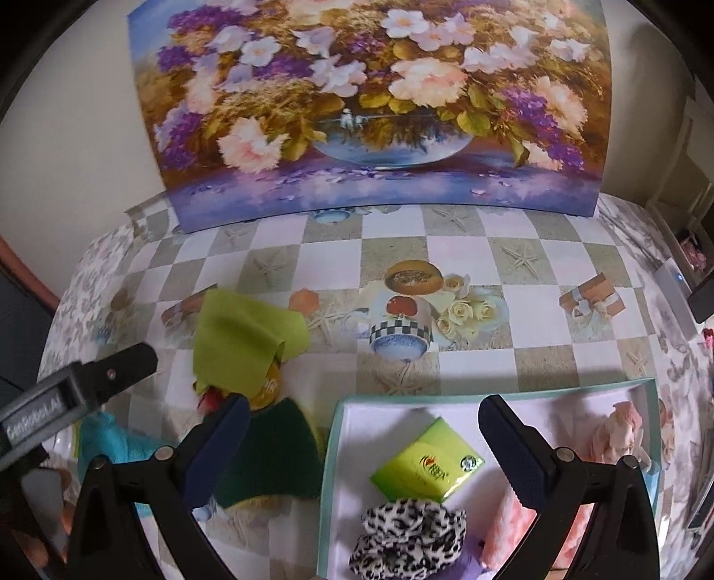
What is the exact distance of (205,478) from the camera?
6.3 cm

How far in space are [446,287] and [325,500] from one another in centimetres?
20.1

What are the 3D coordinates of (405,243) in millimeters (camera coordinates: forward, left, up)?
(272, -45, 72)

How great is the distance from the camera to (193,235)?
33.9 centimetres

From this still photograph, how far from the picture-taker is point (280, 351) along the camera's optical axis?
0.217 meters

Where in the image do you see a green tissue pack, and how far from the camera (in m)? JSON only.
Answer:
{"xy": [428, 466], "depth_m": 0.154}

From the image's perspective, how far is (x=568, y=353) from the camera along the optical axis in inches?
7.75

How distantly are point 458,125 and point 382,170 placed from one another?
3.93 inches

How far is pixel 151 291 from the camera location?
30.1cm

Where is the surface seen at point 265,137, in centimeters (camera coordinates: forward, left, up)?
(24.7, 10.8, 19.7)

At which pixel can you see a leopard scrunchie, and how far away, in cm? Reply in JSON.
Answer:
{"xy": [410, 539], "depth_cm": 11.2}

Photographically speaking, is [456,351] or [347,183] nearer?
[456,351]

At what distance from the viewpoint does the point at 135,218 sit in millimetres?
367

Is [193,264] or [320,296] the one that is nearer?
[320,296]

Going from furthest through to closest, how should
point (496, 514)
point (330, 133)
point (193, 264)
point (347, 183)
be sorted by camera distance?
point (193, 264), point (347, 183), point (330, 133), point (496, 514)

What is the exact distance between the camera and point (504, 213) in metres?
0.279

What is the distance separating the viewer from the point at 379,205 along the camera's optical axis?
0.996 ft

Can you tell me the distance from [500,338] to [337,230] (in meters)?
0.202

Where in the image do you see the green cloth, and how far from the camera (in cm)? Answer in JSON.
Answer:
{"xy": [243, 339], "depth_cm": 20.5}

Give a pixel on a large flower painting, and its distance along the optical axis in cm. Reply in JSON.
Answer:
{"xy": [371, 101], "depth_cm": 21.6}

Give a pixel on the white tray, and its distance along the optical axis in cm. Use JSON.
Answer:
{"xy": [332, 451], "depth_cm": 16.5}

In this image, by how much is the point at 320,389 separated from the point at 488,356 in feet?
0.462
